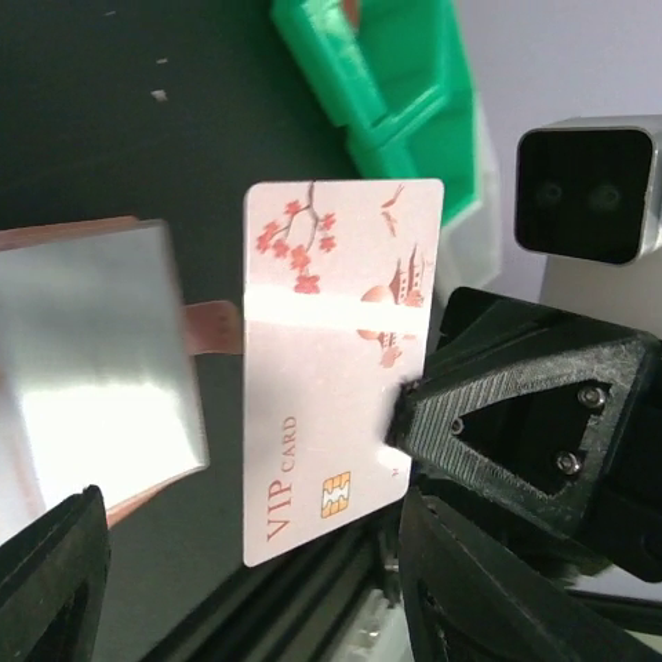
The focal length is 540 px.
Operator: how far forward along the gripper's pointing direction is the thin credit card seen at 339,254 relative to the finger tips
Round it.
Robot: 4 cm more.
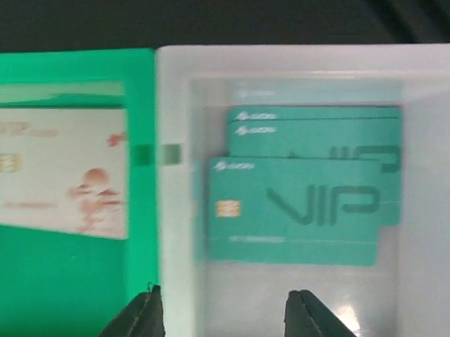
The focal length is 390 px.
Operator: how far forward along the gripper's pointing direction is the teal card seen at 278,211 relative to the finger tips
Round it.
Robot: 10 cm more.
